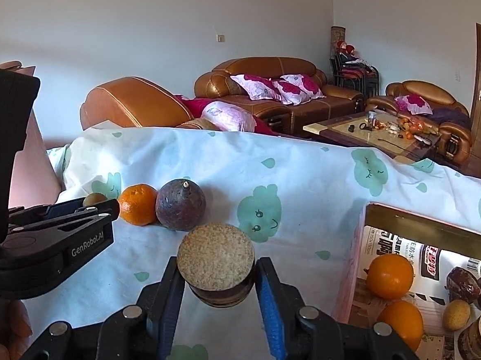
**If the orange at x=389, y=280 were nudged slightly to the left from the camera's view, would the orange at x=389, y=280 and the purple fruit at x=179, y=200 end up closer together or further apart?**
closer together

**To slide the purple fruit at x=179, y=200 away from the orange at x=389, y=280, which way should I push it, left or right, from the camera's view?**
left

**Suppose we store range-from-camera for the purple fruit at x=179, y=200 and the orange at x=389, y=280. Which gets the minimum of the two ranges, the orange at x=389, y=280 or the purple fruit at x=179, y=200?**
the orange

